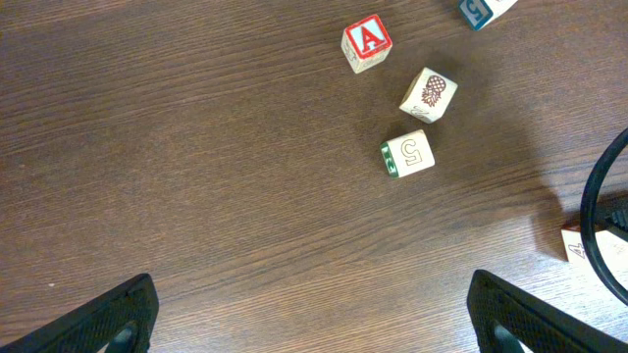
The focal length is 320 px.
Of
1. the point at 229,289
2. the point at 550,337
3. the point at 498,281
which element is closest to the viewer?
the point at 550,337

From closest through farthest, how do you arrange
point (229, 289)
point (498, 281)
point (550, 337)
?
1. point (550, 337)
2. point (498, 281)
3. point (229, 289)

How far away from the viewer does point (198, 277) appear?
0.905 ft

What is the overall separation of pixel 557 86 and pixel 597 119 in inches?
1.79

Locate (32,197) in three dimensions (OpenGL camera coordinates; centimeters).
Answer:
(-24.9, -1.8, -27.9)

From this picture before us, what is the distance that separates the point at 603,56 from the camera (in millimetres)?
288

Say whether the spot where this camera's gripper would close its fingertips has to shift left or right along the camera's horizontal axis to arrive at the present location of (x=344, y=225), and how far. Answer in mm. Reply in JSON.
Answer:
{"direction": "right", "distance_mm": 28}

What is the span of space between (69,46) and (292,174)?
0.770ft

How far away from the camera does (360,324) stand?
0.899 feet

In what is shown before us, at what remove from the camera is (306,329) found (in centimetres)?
27.4

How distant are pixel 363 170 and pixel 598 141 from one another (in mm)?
214

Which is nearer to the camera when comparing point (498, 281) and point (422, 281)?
point (498, 281)

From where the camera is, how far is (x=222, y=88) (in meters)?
0.285

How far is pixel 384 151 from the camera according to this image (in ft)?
0.883

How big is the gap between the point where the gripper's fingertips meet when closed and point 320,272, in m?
0.188

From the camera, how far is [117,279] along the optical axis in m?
0.275

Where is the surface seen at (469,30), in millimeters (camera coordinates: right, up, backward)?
(142, 134, -289)

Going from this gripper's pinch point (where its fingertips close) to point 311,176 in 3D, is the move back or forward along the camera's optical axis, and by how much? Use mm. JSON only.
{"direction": "forward", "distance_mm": 186}

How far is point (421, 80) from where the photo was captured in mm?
254

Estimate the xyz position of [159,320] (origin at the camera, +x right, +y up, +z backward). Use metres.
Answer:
(-0.134, -0.124, -0.274)

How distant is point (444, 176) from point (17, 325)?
0.393 m

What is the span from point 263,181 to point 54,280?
202 millimetres

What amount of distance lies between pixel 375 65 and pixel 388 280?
0.192m

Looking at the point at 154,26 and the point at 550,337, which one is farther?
the point at 154,26

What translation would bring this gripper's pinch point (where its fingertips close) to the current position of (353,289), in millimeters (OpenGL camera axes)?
(35, -64, -180)

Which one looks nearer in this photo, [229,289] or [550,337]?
[550,337]

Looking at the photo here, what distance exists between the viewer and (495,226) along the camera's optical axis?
0.279m
